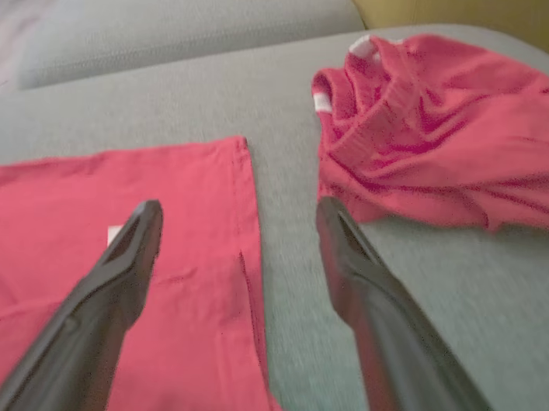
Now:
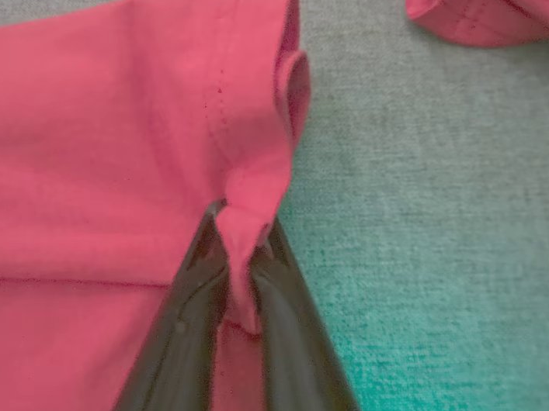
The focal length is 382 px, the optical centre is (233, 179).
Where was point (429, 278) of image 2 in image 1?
[342, 354]
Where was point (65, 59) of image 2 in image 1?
hidden
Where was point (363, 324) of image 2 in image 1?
[307, 384]
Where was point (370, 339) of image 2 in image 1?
[311, 393]
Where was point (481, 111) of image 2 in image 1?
hidden
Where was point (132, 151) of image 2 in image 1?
[172, 294]
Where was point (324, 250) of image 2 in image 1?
[282, 343]
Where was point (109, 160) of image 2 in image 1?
[159, 300]
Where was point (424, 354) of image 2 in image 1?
[343, 399]
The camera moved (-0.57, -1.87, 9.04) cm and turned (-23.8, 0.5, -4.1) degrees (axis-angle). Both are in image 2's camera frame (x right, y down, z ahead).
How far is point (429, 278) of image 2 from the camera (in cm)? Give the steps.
Same point in image 1: (342, 354)
Lens distortion: small
Corrected for the turn = (342, 354) rotated by (23.8, -0.5, 4.1) degrees = (322, 191)
Parallax in x = 322 - 429 = -107 px
Pixels from centre = 322 - 233 = 89 px
Depth = (focal length * move right - pixels from centre * move ahead) / parallax = (382 * (-0.57) - 89 * 9.04) / (-107) = (-217.74 - 804.56) / (-107) = -1022.3 / (-107) = 9.6 cm
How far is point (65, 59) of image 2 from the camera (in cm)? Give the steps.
Same point in image 1: hidden, so can't triangulate
Depth by eye ~ 11.2 cm
